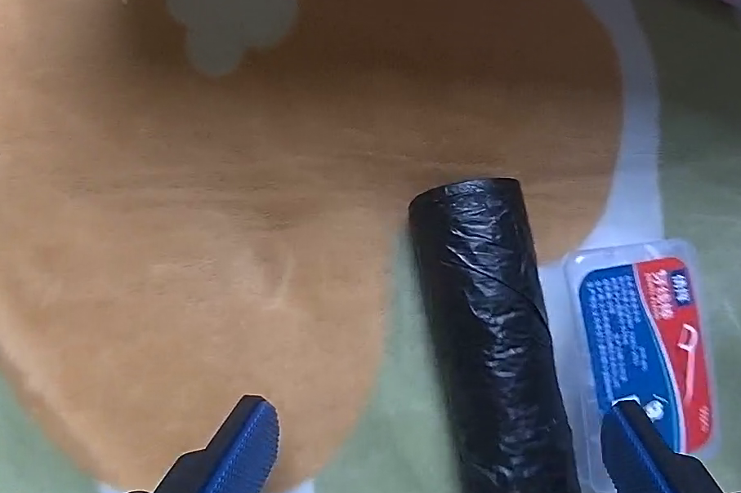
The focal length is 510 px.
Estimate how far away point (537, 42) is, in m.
0.164
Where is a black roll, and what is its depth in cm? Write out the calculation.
Position in the image: (470, 232)
Endpoints: (449, 419), (561, 399)
Size in the image = √((561 − 449)² + (419 − 399)²) = 114 px
Actual size ≈ 3.4 cm
Depth = focal length × actual size / size in the image = 510 × 3.4 / 114 = 15.2 cm
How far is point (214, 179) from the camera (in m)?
0.134
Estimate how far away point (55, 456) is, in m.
0.108
